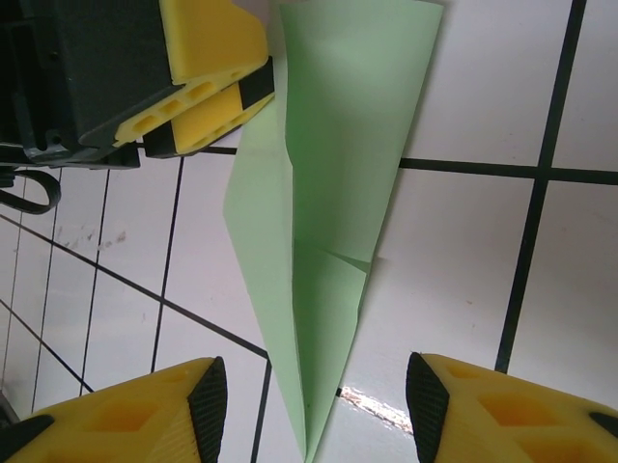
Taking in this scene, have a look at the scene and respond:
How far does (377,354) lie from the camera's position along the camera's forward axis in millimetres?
155

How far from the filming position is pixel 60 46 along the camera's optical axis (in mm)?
114

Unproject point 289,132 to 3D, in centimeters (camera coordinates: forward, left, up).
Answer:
(18.7, 1.0, 5.1)

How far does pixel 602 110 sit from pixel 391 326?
100mm

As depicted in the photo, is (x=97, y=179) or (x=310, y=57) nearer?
(x=310, y=57)

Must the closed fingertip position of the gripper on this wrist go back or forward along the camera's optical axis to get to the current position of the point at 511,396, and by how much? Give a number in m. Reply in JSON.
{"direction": "back", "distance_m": 0.023}

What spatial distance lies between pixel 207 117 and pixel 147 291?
13.8cm

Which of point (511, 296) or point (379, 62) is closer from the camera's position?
point (511, 296)

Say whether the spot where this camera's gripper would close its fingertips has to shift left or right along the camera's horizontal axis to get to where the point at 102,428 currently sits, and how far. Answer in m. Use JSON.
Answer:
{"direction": "left", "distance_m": 0.038}

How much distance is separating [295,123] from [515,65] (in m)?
0.095

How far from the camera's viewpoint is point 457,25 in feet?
0.460

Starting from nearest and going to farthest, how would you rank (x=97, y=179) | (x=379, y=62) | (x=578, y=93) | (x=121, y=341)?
(x=578, y=93) < (x=379, y=62) < (x=121, y=341) < (x=97, y=179)

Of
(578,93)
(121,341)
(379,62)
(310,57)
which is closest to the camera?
(578,93)

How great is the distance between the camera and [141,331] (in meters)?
0.263

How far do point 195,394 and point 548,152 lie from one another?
12.4 centimetres

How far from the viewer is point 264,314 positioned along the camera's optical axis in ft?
0.634

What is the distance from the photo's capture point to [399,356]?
0.488 feet

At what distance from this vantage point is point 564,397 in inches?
2.64

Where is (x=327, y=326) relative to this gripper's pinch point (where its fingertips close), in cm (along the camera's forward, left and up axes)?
(7.6, -0.6, -0.6)

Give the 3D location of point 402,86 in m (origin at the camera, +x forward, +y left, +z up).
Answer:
(0.153, -0.038, 0.060)

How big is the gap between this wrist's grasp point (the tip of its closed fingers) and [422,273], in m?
0.069

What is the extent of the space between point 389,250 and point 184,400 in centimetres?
10.4

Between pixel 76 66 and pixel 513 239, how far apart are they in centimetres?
14.9

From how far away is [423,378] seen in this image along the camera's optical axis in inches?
3.18

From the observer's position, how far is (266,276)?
19.4 centimetres

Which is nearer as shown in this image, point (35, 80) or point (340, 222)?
point (35, 80)

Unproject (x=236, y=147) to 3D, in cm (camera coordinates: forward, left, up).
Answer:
(21.2, 4.0, 4.9)
